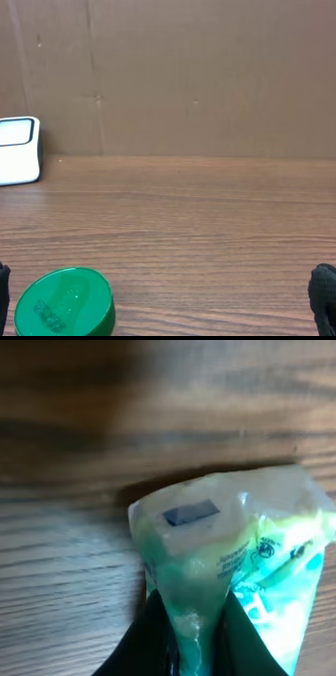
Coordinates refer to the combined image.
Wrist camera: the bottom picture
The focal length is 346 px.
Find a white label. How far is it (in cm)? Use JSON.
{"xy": [192, 514], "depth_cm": 8.3}
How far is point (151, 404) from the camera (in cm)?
7.9
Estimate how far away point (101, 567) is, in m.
0.101
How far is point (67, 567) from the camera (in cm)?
9.8
